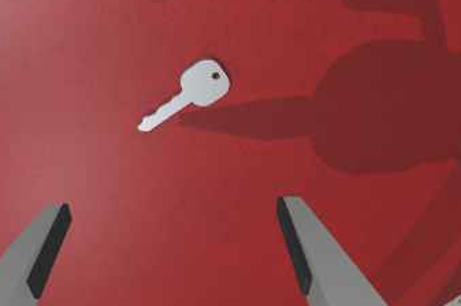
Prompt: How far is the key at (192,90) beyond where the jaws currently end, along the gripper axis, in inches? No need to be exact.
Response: 3

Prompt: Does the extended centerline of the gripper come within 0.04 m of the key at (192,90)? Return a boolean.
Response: True

